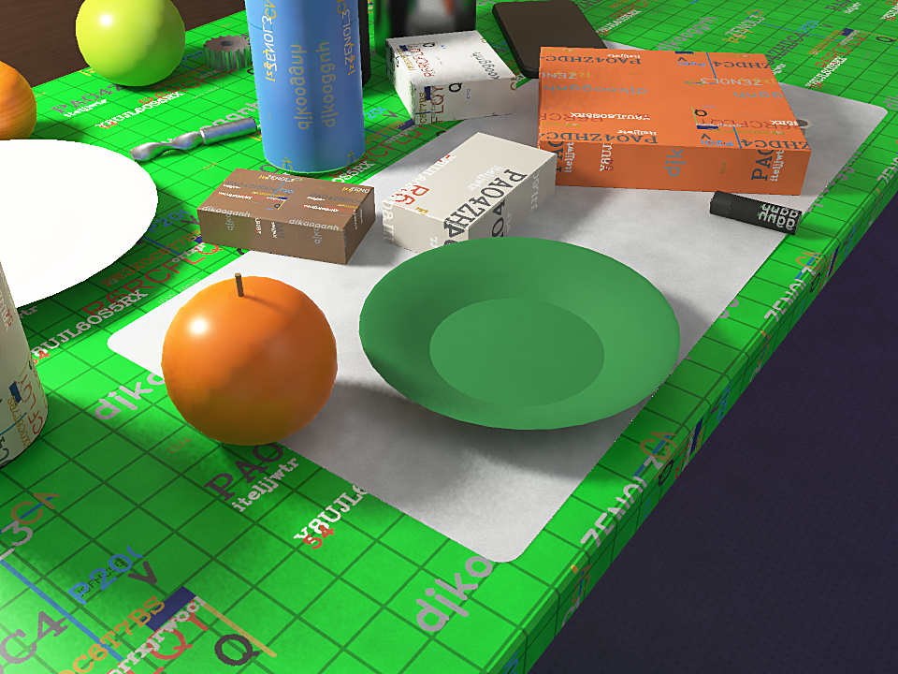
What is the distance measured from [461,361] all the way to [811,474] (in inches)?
45.23

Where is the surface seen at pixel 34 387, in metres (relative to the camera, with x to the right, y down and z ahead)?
(-0.176, 0.021, 0.406)

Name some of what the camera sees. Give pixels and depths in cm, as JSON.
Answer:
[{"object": "battery", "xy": [755, 212], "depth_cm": 55.1}, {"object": "gear", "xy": [227, 52], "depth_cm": 73.2}]

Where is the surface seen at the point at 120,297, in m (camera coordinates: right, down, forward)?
(-0.172, -0.021, 0.500)

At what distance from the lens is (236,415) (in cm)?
37.5

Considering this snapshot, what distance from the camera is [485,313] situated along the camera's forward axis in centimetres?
48.3

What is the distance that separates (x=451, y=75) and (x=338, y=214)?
0.629 ft

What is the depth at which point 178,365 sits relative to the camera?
1.237 feet

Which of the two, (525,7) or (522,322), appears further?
(525,7)

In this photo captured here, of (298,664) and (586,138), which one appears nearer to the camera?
(298,664)

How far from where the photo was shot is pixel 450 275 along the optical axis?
493mm

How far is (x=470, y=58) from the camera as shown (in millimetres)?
687

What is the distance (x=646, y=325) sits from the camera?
45.7 cm

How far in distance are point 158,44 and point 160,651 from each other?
48.3 cm

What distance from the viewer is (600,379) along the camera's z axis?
1.444 feet

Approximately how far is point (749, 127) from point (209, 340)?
1.246 ft

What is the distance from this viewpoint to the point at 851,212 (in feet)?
1.882

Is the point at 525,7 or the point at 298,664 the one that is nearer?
the point at 298,664
